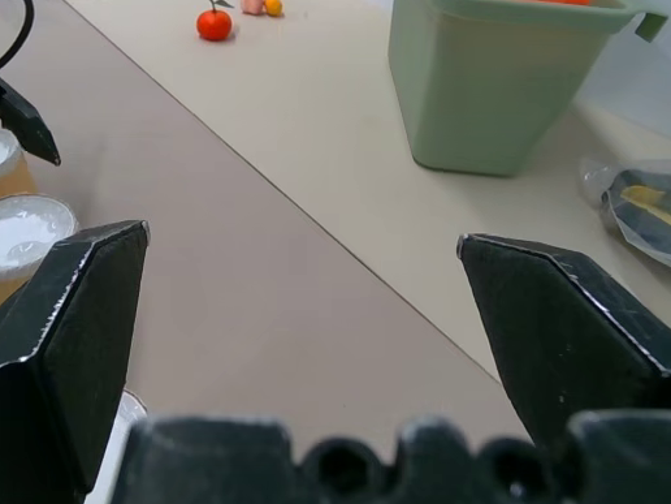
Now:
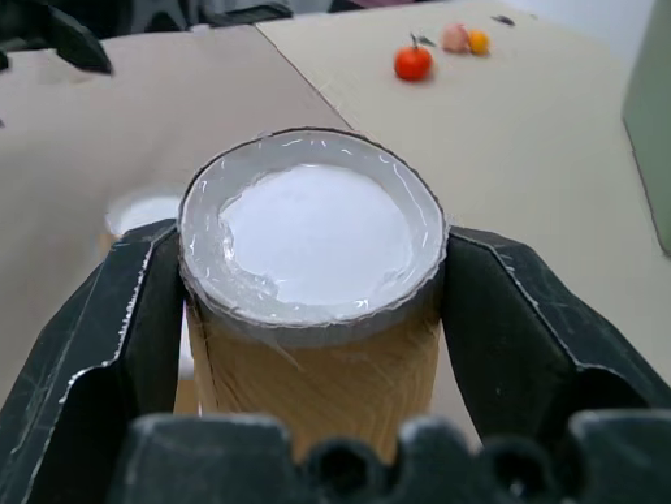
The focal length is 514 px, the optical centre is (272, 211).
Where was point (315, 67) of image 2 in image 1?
[122, 32]
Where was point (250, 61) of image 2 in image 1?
[55, 29]
